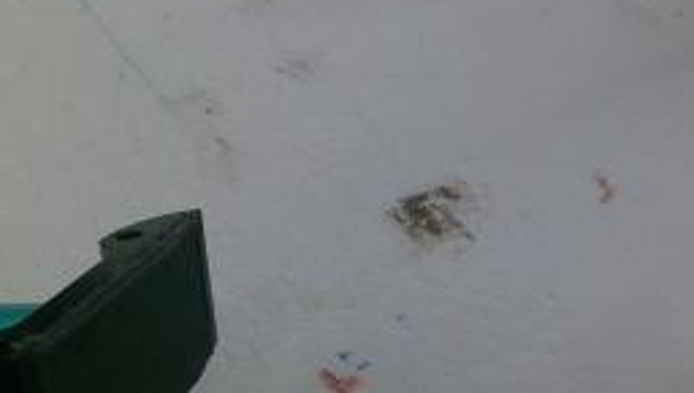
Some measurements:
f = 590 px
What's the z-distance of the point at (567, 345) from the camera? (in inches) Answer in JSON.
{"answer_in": 5}
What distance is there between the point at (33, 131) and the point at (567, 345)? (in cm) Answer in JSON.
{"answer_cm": 16}
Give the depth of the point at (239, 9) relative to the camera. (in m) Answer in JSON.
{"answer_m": 0.22}
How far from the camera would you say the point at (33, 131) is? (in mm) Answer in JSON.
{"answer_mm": 177}
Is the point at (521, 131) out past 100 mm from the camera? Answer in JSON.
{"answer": true}
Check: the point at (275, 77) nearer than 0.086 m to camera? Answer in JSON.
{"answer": false}
